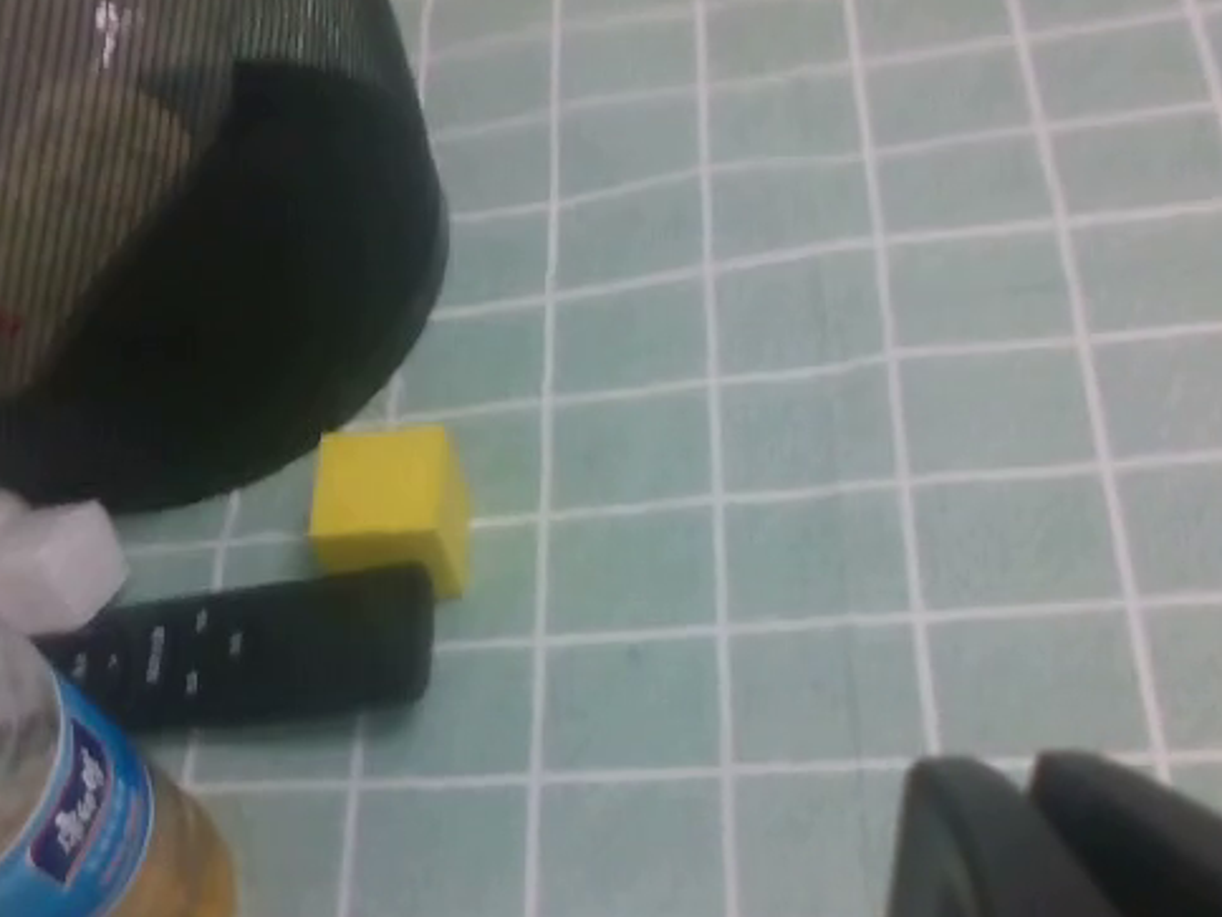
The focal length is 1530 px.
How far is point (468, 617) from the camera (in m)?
0.442
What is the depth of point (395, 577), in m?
0.426
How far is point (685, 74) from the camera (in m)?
0.533
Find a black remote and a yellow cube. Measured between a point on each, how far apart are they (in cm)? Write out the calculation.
Black remote: at (246, 653), depth ≈ 43.3 cm
Yellow cube: at (390, 503), depth ≈ 42.2 cm
Offset in the image plane ≈ 5.8 cm
Depth offset = 43.3 - 42.2 = 1.1 cm
Distance = √(offset in the image plane² + depth offset²) = √(5.8² + 1.1²) = 5.9 cm
